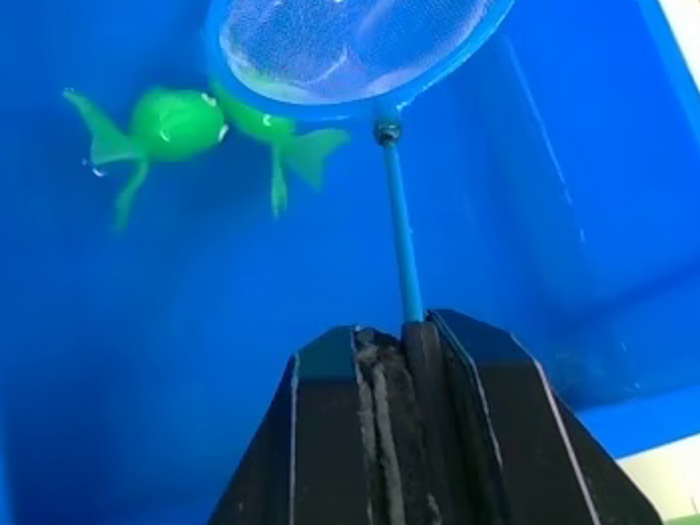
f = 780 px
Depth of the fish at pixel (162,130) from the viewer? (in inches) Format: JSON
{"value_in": 7.4}
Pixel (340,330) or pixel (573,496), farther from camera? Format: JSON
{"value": "pixel (340,330)"}
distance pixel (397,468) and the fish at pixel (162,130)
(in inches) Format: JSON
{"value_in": 5.5}
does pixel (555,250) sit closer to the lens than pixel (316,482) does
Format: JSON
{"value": false}
